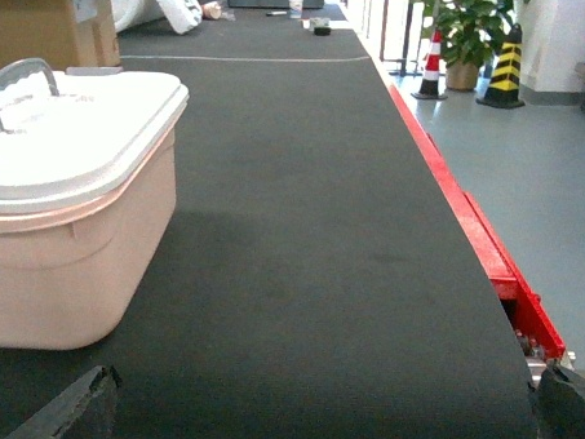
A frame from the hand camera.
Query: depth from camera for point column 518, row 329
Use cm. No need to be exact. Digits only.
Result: 51
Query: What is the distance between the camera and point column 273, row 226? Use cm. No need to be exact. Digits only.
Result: 63
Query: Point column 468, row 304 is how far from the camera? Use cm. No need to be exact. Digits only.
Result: 50
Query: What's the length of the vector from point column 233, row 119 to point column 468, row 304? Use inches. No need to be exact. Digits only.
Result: 27
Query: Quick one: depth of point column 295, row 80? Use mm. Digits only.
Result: 1371
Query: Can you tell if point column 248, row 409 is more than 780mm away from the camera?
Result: no
